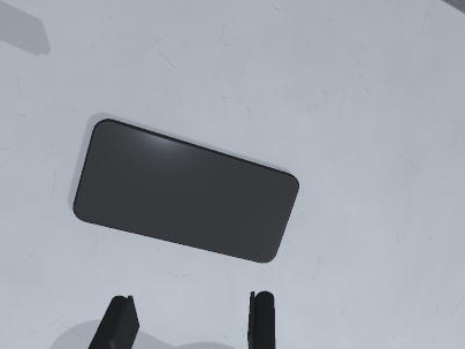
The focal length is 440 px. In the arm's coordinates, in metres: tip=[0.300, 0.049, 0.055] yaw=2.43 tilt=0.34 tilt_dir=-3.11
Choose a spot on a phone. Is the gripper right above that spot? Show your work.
Phone: at (183, 192)
Spot straight below the gripper: (177, 205)
Error right in the picture ≈ 0.005 m
Error up in the picture ≈ 0.010 m
Picture right, in the arm's axes = (cos(yaw), sin(yaw)) = (cos(2.43), sin(2.43)) = (-0.757, 0.653)
Picture up, in the arm's axes = (-sin(yaw), cos(yaw)) = (-0.653, -0.757)
Move = error right × picture right + error up × picture up = 0.005 × (-0.757, 0.653) + 0.010 × (-0.653, -0.757) = (-0.010, -0.004) m
Target = tip + move = (0.300, 0.049) + (-0.010, -0.004) = (0.290, 0.045) m
Distance to move = √((-0.010)² + (-0.004)²) = 0.011 m
Lined up (within 0.02 m)? 0.011 < 0.02, so yes
